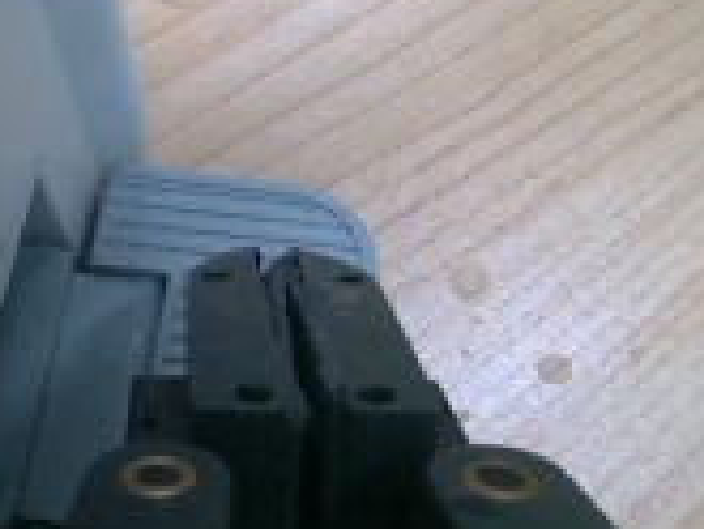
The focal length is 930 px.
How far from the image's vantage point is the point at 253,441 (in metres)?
0.076

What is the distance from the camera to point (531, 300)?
0.442 ft

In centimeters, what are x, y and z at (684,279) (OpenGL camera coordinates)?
(4.4, -0.2, -13.7)

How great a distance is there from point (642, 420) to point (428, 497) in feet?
0.211

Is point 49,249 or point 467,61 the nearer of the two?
point 49,249

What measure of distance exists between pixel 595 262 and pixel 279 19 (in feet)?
0.219

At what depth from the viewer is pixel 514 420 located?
4.94 inches

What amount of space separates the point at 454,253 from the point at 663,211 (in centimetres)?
3.0

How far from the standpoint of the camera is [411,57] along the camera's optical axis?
0.157 meters

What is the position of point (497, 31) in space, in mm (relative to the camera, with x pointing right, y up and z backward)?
(23, 38, -160)

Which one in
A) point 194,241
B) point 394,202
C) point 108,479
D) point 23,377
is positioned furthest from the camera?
point 394,202

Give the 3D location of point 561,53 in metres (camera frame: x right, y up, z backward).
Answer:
(0.032, 0.034, -0.157)

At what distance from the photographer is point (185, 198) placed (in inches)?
4.84

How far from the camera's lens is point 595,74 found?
15.5cm

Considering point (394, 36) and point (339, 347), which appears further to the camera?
point (394, 36)

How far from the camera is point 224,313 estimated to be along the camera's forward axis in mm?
91

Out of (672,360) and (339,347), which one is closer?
(339,347)

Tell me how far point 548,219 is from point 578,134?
0.054 ft

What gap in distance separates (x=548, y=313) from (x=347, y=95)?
0.156 ft

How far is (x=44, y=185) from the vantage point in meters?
0.108

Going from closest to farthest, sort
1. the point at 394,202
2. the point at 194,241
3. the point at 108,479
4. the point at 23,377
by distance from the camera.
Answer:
the point at 108,479 → the point at 23,377 → the point at 194,241 → the point at 394,202

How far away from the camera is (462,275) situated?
0.448ft

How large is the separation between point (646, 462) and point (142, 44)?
0.336 ft
